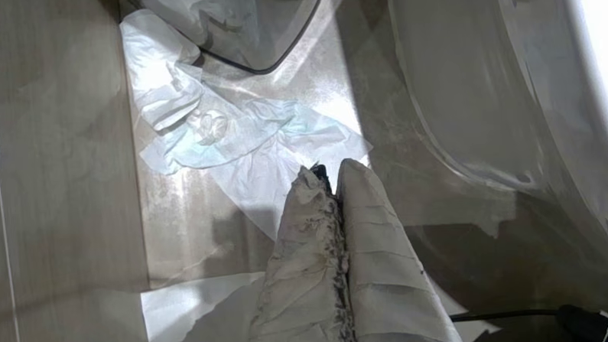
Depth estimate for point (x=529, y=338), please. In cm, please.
54.8cm.
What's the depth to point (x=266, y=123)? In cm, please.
62.0cm.
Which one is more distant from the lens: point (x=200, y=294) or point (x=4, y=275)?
Point (x=200, y=294).
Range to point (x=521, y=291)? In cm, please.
62.5cm.
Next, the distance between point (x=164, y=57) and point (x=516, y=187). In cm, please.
45.5cm.
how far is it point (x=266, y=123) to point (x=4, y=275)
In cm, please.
34.7cm.
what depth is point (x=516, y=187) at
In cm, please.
62.9cm.
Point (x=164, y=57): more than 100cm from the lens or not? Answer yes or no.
No.
